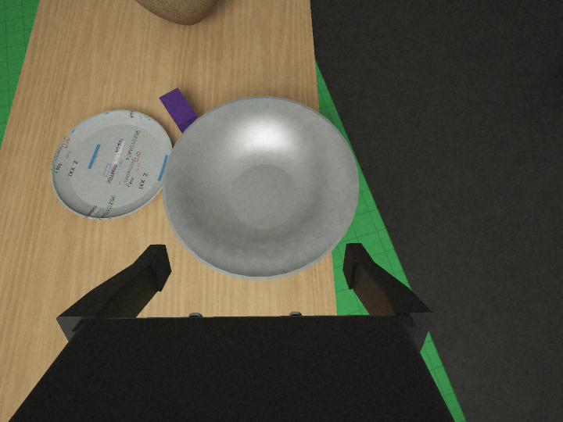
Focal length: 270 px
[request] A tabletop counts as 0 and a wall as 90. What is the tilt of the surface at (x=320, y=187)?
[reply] 36 deg
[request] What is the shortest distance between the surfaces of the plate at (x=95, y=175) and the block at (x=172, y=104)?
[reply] 15 millimetres
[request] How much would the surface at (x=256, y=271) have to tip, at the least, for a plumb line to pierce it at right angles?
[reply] 66 deg
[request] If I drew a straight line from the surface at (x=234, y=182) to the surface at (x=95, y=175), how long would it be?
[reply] 171 millimetres
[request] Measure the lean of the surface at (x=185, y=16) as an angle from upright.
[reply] 32 deg
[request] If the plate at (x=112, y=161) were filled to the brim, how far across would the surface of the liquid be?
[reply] 141 millimetres
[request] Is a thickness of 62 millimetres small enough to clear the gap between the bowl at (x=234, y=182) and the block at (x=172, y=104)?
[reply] no
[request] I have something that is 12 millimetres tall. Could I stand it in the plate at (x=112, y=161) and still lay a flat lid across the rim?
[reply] no
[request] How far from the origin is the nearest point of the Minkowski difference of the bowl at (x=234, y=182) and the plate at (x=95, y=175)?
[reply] 34 millimetres
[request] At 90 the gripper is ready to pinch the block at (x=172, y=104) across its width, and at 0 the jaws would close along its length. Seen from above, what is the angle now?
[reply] 56 deg
